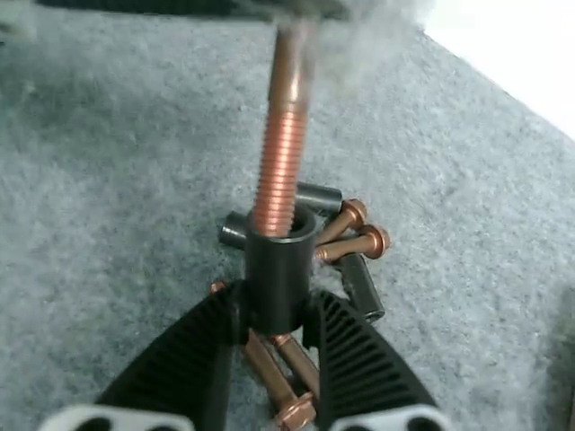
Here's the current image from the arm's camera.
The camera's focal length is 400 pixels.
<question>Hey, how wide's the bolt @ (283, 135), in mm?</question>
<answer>10</answer>
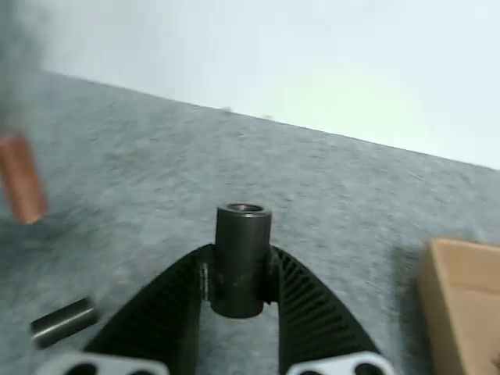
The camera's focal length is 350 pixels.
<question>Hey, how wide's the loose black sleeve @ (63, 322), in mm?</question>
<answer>17</answer>
